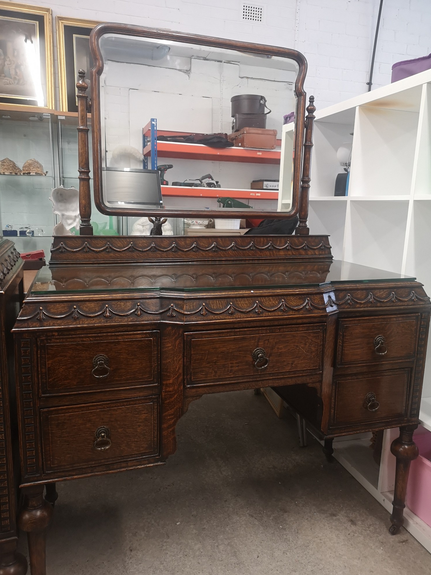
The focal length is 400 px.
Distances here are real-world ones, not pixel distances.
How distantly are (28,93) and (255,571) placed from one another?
2.91 m

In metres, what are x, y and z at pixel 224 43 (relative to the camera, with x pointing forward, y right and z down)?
(1.48, 0.03, -0.90)

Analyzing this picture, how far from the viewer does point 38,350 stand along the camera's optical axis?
3.01 ft

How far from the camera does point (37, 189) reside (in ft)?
8.96

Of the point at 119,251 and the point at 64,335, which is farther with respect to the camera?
the point at 119,251

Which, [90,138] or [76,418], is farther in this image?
[90,138]

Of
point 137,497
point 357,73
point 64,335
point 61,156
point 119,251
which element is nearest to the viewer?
point 64,335

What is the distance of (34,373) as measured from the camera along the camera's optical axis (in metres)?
0.92

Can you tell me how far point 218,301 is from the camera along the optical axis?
1.05 meters

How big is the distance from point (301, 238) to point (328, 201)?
606mm

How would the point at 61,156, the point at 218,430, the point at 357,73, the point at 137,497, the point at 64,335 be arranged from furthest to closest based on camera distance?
the point at 357,73
the point at 61,156
the point at 218,430
the point at 137,497
the point at 64,335

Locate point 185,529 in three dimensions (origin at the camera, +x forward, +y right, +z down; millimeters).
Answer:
(1451, -109, 875)

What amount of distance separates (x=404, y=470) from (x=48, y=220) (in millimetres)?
2530

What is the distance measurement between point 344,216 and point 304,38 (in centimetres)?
186

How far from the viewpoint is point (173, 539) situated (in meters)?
1.40

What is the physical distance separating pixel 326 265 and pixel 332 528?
965 mm

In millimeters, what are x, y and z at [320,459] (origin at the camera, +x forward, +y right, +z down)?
(1869, 491, 801)

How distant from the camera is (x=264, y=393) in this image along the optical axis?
248 cm

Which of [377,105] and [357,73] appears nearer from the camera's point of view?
[377,105]

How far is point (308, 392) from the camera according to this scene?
4.77 feet

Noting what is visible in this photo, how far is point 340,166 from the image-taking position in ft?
6.88

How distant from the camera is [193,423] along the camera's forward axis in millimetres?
2154

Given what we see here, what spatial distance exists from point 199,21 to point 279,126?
1822 mm
